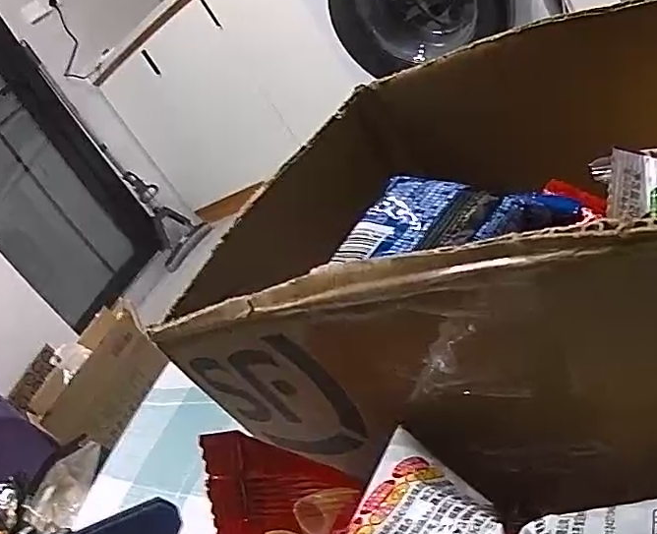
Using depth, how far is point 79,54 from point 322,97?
roughly 45.4 in
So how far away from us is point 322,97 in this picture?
Roughly 74.5 in from the viewpoint.
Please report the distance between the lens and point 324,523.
5.2 in or so.
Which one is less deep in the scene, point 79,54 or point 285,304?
Point 285,304 is closer.
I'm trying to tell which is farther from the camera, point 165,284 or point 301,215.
Point 165,284, by depth.
